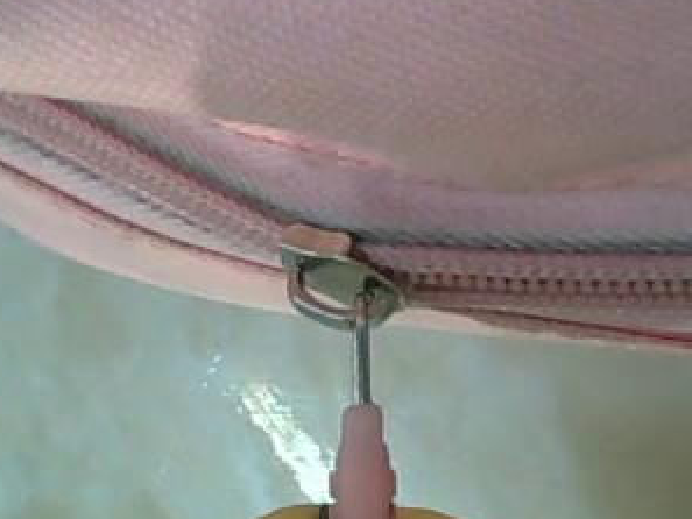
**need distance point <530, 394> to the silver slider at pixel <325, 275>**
My estimate is 6.5 cm.

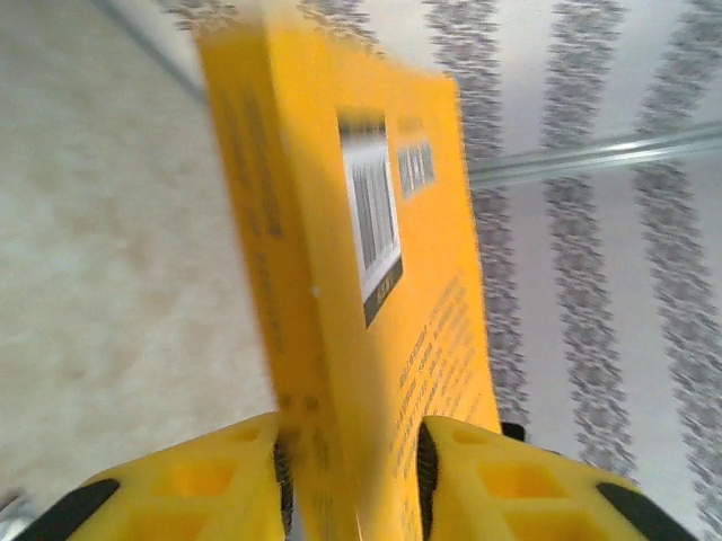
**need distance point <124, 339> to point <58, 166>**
My estimate is 16.8 cm.

